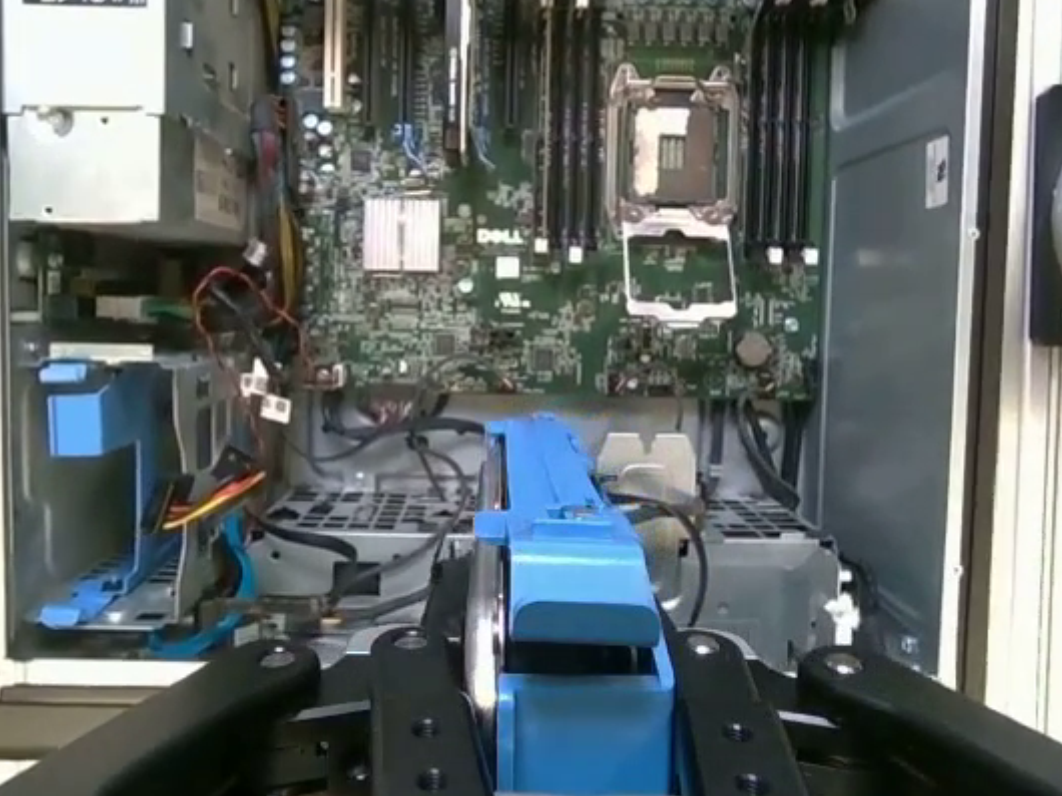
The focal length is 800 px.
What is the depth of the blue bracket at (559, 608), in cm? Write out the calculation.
True size ≈ 1.9 cm
Edges: (507, 613), (654, 600)
Size in the image = √((654 − 507)² + (613 − 600)²) = 148 px
Distance = focal length × true size ÷ size in the image = 800 × 1.9 ÷ 148 = 10.3 cm
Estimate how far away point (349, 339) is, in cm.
47.5
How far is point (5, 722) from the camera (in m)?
0.327
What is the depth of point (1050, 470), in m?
0.504
